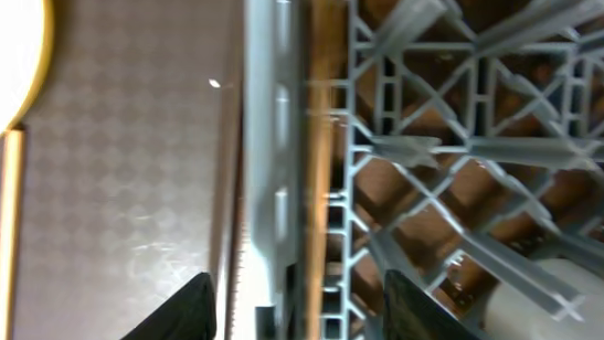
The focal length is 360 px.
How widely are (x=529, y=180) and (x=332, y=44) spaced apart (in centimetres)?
13.4

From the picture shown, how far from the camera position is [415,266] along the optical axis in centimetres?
21.5

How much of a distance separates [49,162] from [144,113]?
0.230 feet

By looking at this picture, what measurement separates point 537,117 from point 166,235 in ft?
0.741

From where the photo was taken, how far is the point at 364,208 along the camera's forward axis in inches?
8.32

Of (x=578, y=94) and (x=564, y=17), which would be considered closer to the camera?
(x=564, y=17)

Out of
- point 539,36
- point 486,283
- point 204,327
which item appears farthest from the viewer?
point 486,283

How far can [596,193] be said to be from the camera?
0.208 meters

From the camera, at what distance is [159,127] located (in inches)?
8.44

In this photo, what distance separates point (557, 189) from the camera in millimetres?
210

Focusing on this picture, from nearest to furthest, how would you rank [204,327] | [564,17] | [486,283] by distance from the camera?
[204,327] < [564,17] < [486,283]

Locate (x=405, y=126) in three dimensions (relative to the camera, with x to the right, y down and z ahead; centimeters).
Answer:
(5.8, -2.4, 20.2)

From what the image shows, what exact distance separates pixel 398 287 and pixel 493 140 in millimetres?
144

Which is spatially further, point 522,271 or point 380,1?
point 380,1

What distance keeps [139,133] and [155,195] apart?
40 millimetres

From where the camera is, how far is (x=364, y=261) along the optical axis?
0.215 m

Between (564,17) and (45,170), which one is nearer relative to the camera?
(564,17)

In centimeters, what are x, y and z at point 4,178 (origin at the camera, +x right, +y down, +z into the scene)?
(-18.9, 0.5, 22.0)

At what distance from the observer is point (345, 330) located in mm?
211

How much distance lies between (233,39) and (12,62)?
0.134 meters

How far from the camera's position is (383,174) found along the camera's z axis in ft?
0.682

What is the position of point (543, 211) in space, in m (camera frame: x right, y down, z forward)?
(0.133, 0.023, 0.200)

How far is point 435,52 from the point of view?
0.195 meters
